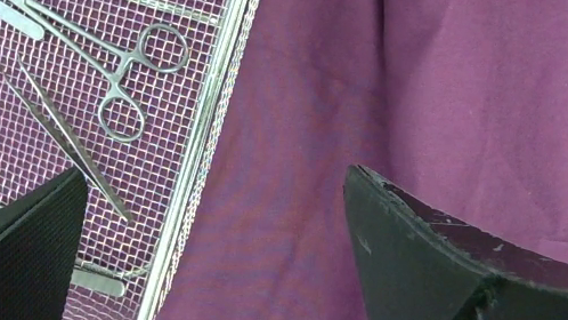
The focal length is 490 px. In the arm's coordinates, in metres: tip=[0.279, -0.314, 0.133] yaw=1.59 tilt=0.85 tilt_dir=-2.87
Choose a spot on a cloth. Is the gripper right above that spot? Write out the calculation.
Cloth: at (467, 56)
Spot straight below the gripper: (274, 140)
Error right in the image ≈ 0.089 m
Error up in the image ≈ 0.042 m
Image right, in the arm's axes = (cos(yaw), sin(yaw)) = (cos(1.59), sin(1.59)) = (-0.019, 1.000)
Image up, in the arm's axes = (-sin(yaw), cos(yaw)) = (-1.000, -0.019)
Move = error right × image right + error up × image up = 0.089 × (-0.019, 1.000) + 0.042 × (-1.000, -0.019) = (-0.044, 0.088) m
New position = tip + move = (0.279, -0.314) + (-0.044, 0.088) = (0.235, -0.226) m
Length of the move = √((-0.044)² + 0.088²) = 0.098 m
Lined up (within 0.02 m)? 0.098 ≥ 0.02, so no
